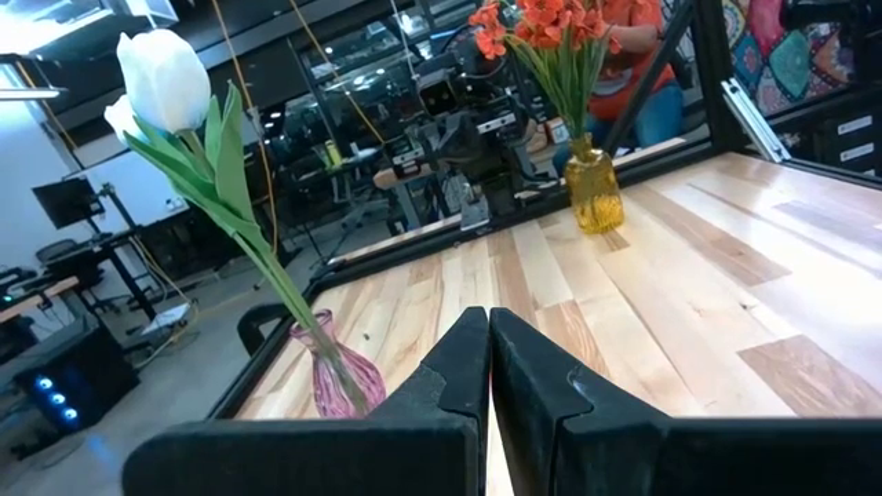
How far from the bloom seen at 163,69 is the purple vase seen at 335,407?
A) 0.119m
B) 0.182m
C) 0.077m
D) 0.279m
D
check: width of the yellow vase seen at 589,174 < 0.08m?
A) Yes
B) No
A
Camera-wise, the bloom seen at 163,69 or the yellow vase seen at 589,174, which is closer?
A) the yellow vase
B) the bloom
B
Give me the longest visible dimension of the yellow vase seen at 589,174.
A) 0.208m
B) 0.335m
C) 0.542m
D) 0.129m
D
